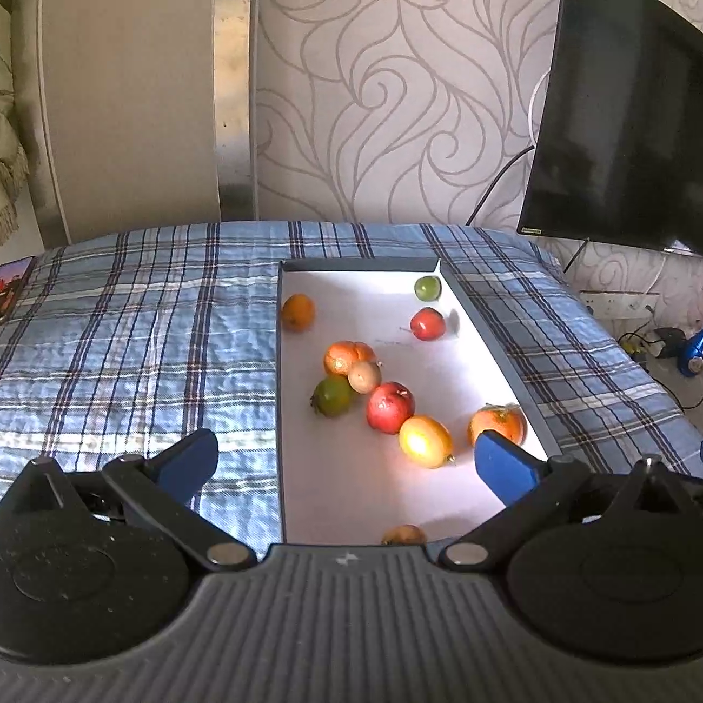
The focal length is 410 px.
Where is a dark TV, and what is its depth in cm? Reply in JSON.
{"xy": [657, 147], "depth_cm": 54.7}
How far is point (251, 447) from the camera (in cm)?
27.1
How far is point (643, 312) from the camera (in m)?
0.939
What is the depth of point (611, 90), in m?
0.475
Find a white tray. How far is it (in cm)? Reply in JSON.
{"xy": [347, 479], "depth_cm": 25.3}
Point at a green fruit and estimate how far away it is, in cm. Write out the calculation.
Pixel: (332, 396)
Edge pixels: (324, 414), (343, 376)
Size in the image = √((343 - 324)² + (414 - 376)²) = 42 px
Actual size ≈ 3.1 cm
Depth = focal length × actual size / size in the image = 410 × 3.1 / 42 = 30.3 cm
